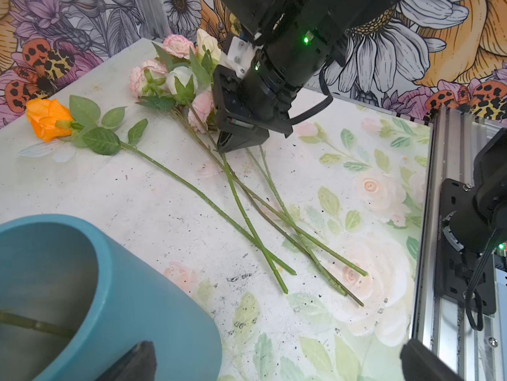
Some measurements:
The left-right offset of the leaning stem @ (6,319) with respect to the end effector is 4.4 inches left.
Projected onto the approach axis, the distance from the fingertips to the leaning stem @ (6,319) comes to 0.5 inches.
The gripper's vertical error to the leaning stem @ (6,319), expressed in its own frame, is 0.2 inches up.
